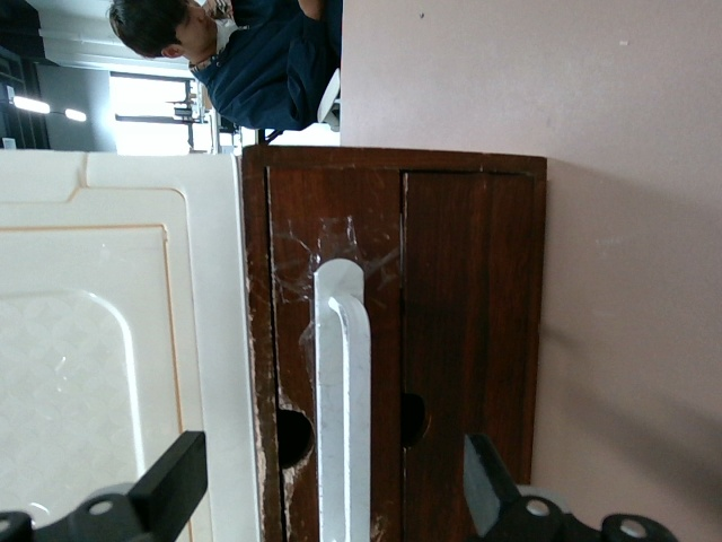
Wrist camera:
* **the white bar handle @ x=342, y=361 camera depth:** 0.260 meters
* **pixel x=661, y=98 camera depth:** 0.232 meters
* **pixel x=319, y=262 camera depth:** 0.257 meters
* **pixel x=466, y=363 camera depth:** 0.305 meters
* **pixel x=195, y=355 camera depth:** 0.249 meters
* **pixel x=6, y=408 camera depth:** 0.222 meters
